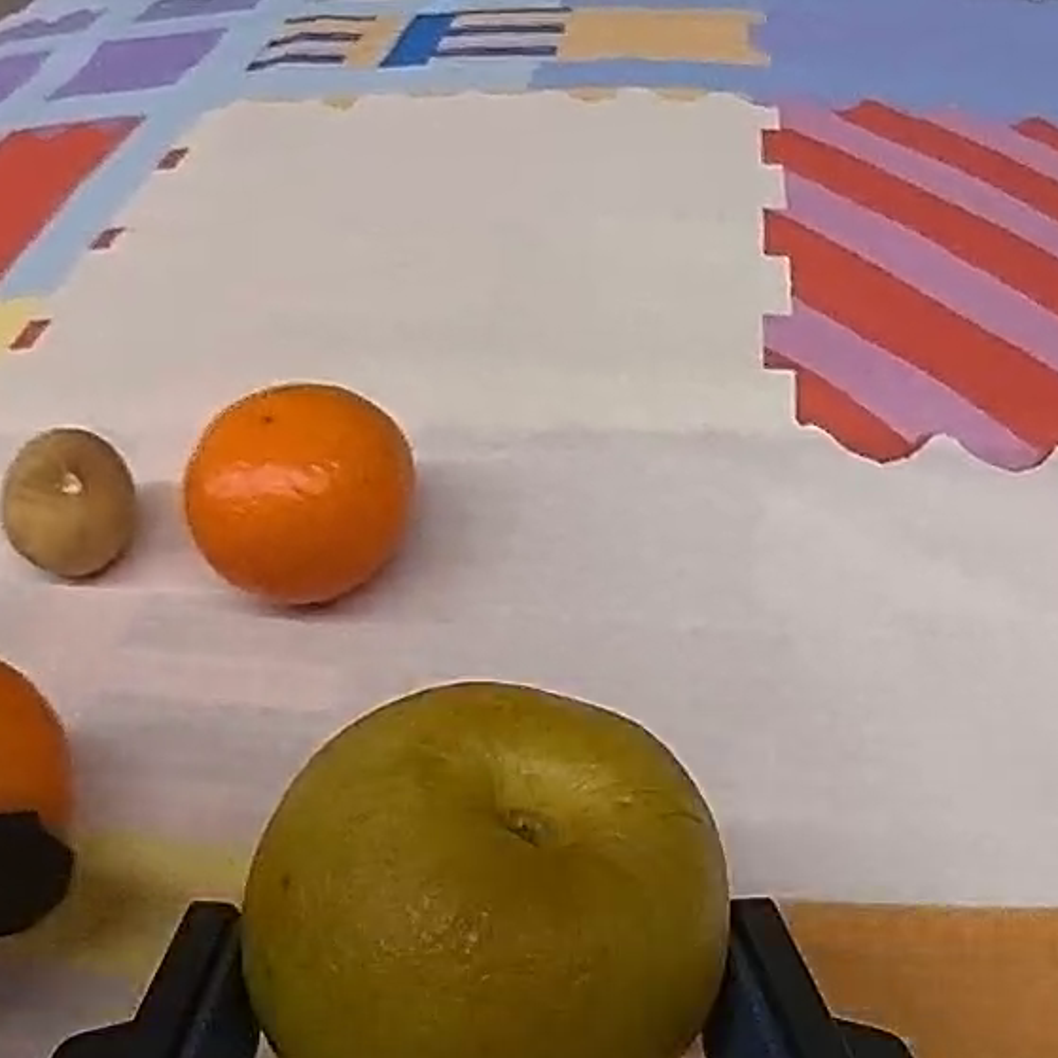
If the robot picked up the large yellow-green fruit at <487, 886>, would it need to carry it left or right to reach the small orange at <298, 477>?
left
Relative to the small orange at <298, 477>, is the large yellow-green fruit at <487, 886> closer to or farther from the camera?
closer
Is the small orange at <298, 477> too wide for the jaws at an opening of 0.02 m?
yes
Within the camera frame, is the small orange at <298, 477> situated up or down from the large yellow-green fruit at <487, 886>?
up
